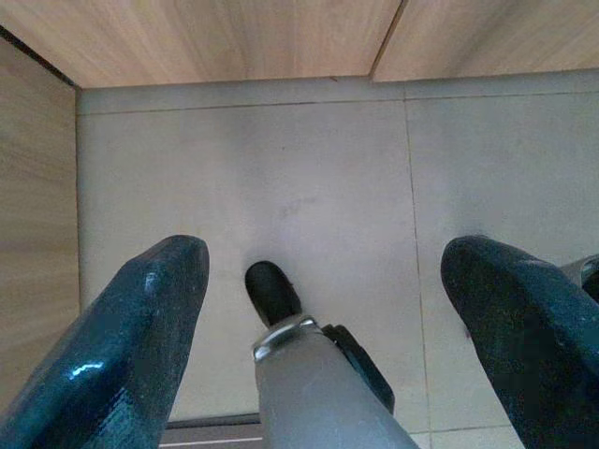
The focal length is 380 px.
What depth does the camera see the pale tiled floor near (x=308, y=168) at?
66.4 cm

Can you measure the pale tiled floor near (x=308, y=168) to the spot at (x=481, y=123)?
32.4 cm

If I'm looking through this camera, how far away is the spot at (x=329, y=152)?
66.8 cm

